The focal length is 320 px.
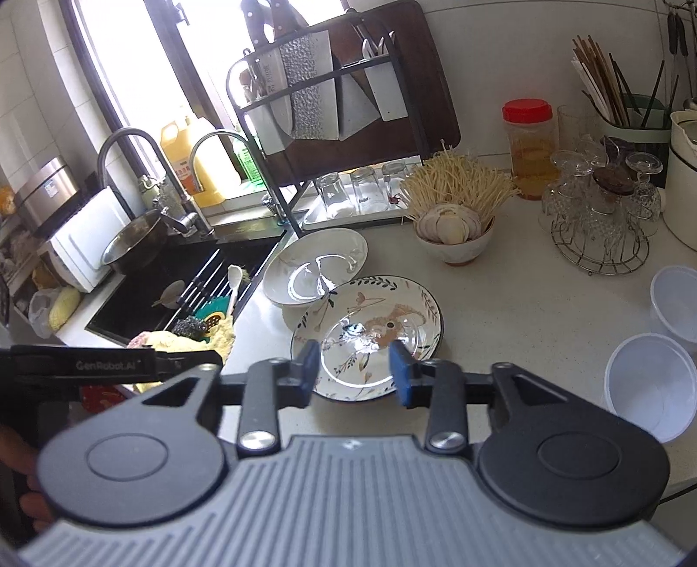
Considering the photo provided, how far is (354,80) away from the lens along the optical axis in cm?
44.6

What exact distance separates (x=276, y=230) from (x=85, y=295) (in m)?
0.945

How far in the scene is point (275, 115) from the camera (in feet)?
1.645

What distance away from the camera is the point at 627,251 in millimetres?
348

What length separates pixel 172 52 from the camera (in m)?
0.713

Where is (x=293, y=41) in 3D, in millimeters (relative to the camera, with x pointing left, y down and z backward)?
(91, -348, -403)

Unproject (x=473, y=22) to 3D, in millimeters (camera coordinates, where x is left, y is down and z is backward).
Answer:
(-215, -437, -421)

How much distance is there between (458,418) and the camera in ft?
0.206

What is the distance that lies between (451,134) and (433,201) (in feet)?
0.585

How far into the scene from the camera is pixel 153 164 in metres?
1.086

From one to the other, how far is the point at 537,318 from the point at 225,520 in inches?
15.66

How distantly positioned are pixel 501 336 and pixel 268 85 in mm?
512

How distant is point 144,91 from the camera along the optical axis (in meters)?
0.885

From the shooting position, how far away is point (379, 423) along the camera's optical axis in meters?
0.321

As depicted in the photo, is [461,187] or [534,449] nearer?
[534,449]

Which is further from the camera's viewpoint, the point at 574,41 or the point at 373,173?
the point at 373,173

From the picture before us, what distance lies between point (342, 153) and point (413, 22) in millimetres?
287

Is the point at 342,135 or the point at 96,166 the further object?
the point at 96,166

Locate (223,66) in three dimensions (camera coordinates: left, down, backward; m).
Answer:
(0.369, -0.573, -0.736)

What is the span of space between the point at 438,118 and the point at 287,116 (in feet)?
0.860

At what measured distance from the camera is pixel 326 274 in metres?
0.544

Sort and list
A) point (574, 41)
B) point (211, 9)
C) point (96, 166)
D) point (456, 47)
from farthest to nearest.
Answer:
point (96, 166), point (211, 9), point (456, 47), point (574, 41)

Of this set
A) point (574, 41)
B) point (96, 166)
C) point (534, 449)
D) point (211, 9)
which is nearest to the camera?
point (534, 449)
